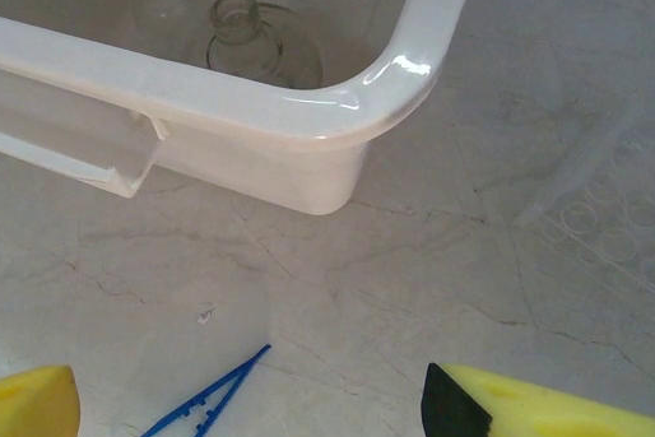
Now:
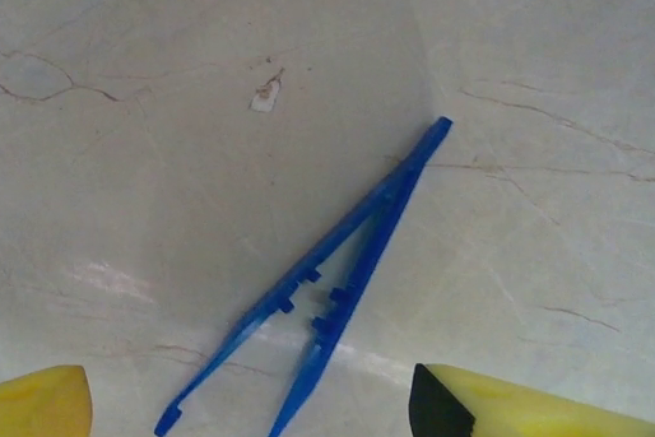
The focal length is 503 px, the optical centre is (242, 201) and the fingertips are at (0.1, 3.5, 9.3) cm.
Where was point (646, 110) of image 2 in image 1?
[353, 362]
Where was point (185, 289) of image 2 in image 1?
[145, 396]
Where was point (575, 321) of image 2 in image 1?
out of view
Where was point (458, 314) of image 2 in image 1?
out of view
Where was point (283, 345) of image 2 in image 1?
[180, 436]
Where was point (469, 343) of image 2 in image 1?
out of view
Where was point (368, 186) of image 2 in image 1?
[235, 367]
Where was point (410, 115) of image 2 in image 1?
[259, 340]
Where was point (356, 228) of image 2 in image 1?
[224, 384]
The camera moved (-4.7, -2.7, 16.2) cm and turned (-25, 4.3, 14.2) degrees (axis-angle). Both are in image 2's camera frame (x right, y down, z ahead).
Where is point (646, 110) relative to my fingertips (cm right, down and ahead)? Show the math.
In image 1: (353, 362)
Lens distortion: small
Corrected for the turn = (353, 362) rotated by (25, -4.3, -14.2) degrees = (319, 112)
Parallax in x = 319 - 646 = -327 px
Pixels from centre = 319 - 242 = 77 px
Depth = (focal length * move right - pixels from centre * move ahead) / parallax = (503 * (-4.7) - 77 * 16.2) / (-327) = (-2364.1 - 1247.4) / (-327) = -3611.5 / (-327) = 11.0 cm
Right of the camera: about 9.0 cm
Down from the camera: about -2.0 cm
From the fingertips = (right, down, depth) - fingertips = (9.0, -2.0, 11.0) - (0.1, 3.5, 9.3) = (8.9, -5.5, 1.7) cm
Between the fingers? no
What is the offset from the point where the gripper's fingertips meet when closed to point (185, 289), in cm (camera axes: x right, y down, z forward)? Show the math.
In image 1: (145, 396)
Lens distortion: small
Corrected for the turn = (145, 396) rotated by (25, -4.3, -14.2) degrees = (136, 192)
Parallax in y = 192 - 289 = -97 px
Pixels from centre = 192 - 201 = -9 px
Depth = (focal length * move down - pixels from centre * move ahead) / parallax = (503 * (-2.7) - (-9) * 16.2) / (-97) = (-1358.1 - (-145.8)) / (-97) = -1212.3 / (-97) = 12.5 cm
Right of the camera = (x - centre x) * depth / focal length = (185 - 242) * 12.5 / 503 = -1.4 cm
Down from the camera = (y - centre y) * depth / focal length = (289 - 201) * 12.5 / 503 = 2.2 cm
From the fingertips = (right, down, depth) - fingertips = (-1.4, 2.2, 12.5) - (0.1, 3.5, 9.3) = (-1.5, -1.3, 3.2) cm
Between the fingers? no
